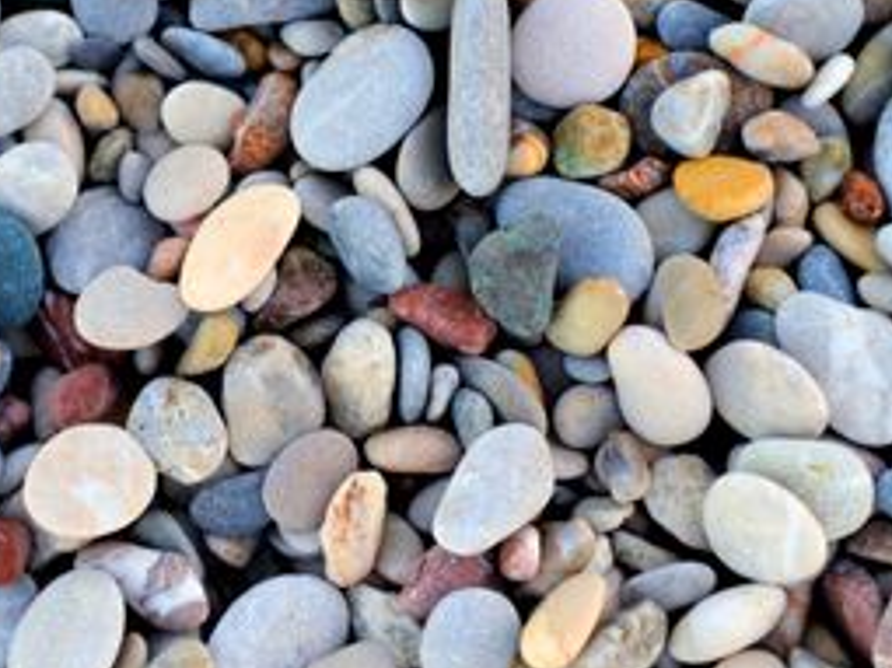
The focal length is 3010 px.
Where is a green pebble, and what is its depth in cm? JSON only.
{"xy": [519, 274], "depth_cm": 71.5}
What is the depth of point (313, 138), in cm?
73.9
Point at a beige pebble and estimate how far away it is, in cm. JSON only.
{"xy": [89, 480], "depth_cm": 72.1}
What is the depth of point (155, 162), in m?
0.756
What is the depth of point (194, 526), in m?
0.735
